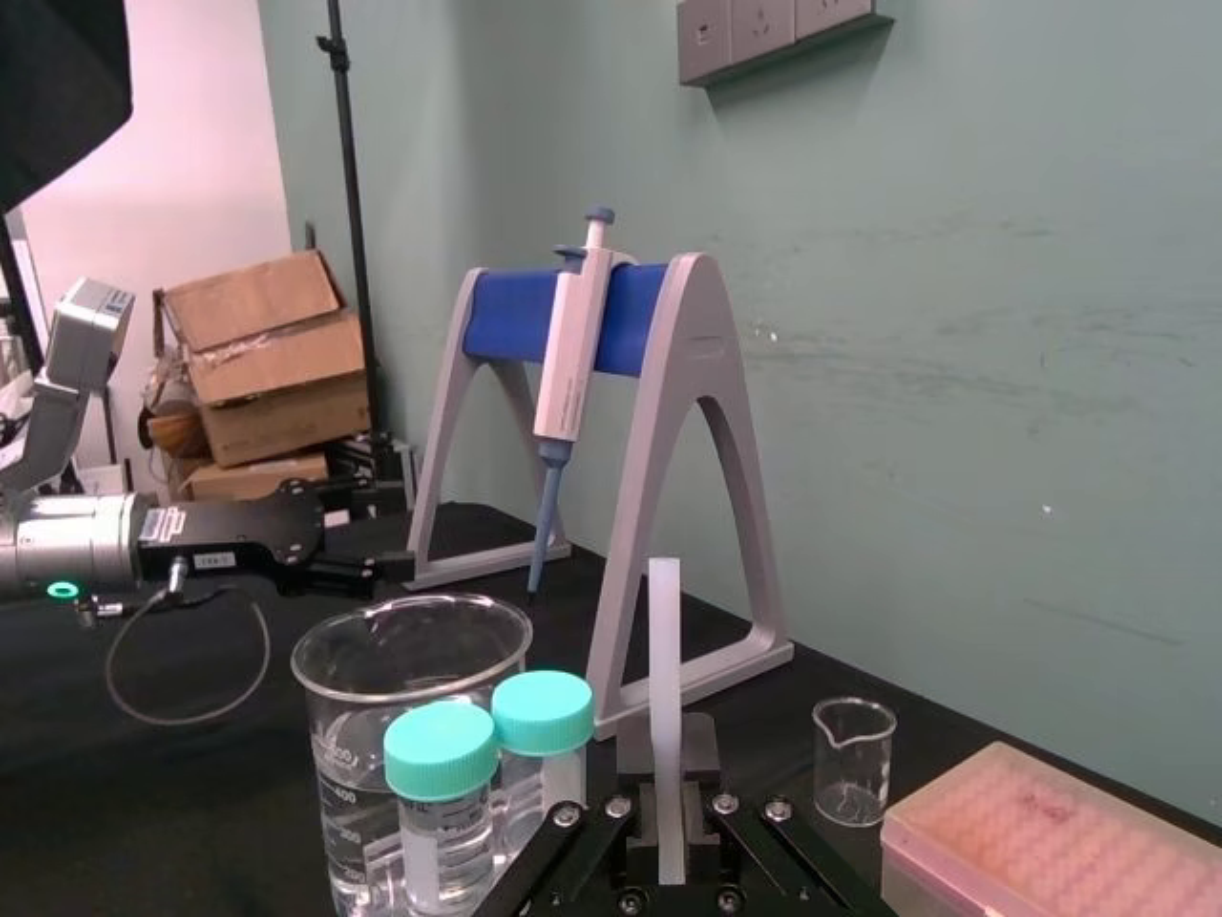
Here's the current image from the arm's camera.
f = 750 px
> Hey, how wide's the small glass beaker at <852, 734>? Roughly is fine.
~33 millimetres
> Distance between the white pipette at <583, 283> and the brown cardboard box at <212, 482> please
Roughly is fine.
~1496 millimetres
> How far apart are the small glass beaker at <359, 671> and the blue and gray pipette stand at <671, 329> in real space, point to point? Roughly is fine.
~234 millimetres
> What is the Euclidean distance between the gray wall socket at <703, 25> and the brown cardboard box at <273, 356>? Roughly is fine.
~1270 millimetres
